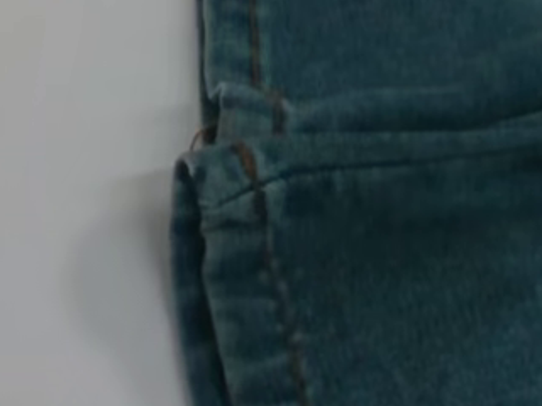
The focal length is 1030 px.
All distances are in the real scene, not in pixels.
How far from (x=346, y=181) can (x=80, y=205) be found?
0.07m

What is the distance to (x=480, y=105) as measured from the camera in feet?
0.89

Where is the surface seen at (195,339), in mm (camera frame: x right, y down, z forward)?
(-19, 34, 253)

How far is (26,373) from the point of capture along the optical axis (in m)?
0.25

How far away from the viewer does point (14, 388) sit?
24.5 cm

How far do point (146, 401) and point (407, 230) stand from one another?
0.252 feet

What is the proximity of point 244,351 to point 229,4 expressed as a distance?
0.338 ft

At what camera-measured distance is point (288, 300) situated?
0.25m

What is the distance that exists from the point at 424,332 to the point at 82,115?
108 millimetres

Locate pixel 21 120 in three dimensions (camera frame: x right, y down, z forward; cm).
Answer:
(-6.7, -2.2, 27.7)

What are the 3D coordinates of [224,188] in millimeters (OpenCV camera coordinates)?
(-12, -4, 258)

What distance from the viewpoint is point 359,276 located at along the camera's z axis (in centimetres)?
25.5

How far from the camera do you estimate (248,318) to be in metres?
0.25

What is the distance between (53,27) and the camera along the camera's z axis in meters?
0.29

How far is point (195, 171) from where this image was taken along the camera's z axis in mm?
259

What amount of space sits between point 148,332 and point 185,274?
0.056 feet

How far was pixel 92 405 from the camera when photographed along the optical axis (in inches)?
9.62

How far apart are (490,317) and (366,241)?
0.04 meters
